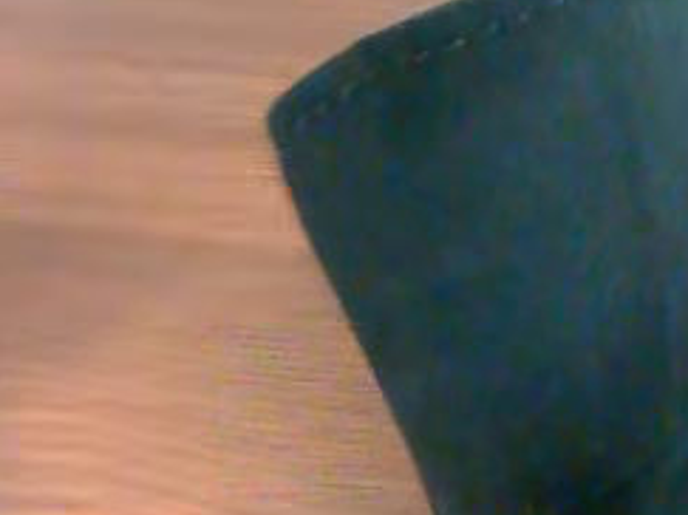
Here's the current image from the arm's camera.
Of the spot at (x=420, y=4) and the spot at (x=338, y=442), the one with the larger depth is the spot at (x=420, y=4).
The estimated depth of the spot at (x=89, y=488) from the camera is 296 mm.
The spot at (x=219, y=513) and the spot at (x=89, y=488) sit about 41 mm from each other.
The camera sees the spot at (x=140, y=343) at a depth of 309 mm.
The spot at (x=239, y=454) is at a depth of 290 mm.
